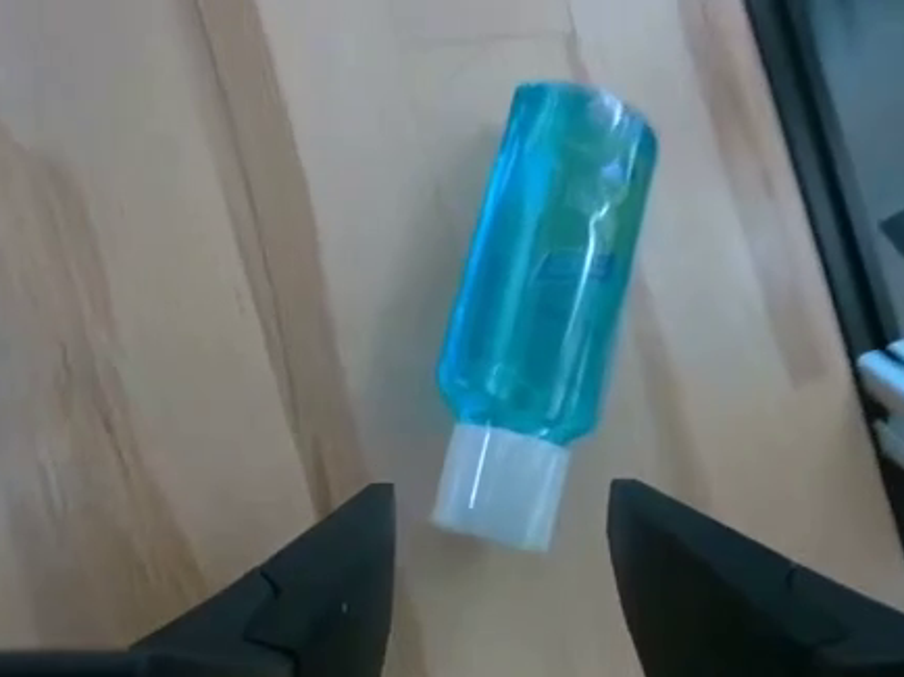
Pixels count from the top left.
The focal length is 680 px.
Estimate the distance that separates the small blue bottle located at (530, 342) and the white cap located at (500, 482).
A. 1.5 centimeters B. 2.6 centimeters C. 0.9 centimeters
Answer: B.
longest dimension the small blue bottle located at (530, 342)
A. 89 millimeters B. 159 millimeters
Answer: A.
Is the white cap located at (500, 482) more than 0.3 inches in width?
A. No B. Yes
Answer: B.
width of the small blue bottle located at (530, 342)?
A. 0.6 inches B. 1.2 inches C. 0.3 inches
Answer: B.
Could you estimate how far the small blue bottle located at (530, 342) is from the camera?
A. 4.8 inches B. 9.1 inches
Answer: A.
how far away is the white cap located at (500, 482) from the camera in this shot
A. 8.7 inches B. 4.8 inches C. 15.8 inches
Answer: B.
